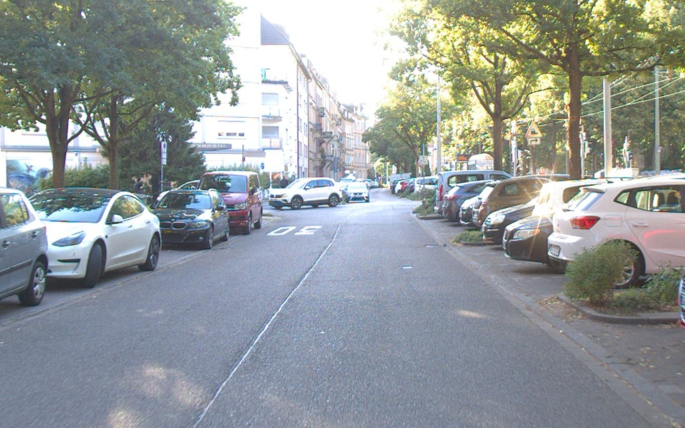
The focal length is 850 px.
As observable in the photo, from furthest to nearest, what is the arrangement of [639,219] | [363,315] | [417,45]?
[417,45], [639,219], [363,315]

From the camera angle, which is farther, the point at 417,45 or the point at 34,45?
the point at 417,45

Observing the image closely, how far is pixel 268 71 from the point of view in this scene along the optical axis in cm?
7887

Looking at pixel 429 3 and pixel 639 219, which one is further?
pixel 429 3

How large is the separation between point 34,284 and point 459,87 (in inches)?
1111

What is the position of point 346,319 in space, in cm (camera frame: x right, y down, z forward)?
(4, 110, 936)

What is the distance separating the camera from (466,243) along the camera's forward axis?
2142 cm

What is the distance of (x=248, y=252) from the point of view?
20.6 metres

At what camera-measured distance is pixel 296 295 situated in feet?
38.0

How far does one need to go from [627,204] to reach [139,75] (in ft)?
61.7

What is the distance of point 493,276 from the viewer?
1381 centimetres

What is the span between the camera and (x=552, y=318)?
9268mm

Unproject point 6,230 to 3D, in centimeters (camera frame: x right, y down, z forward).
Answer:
(-393, 18, 1015)

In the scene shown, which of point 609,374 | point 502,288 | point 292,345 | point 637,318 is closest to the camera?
point 609,374

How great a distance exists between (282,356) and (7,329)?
3838mm

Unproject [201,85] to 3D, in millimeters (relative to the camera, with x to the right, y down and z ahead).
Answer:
(-5520, -4777, 33253)

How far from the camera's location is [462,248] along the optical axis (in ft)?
66.2

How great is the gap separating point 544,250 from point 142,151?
42.5 m

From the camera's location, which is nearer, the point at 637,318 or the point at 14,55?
the point at 637,318

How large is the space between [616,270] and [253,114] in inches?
2623

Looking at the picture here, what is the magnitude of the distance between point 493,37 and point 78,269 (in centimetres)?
1261

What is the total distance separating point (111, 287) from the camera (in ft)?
44.3

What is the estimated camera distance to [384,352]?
7.54 metres
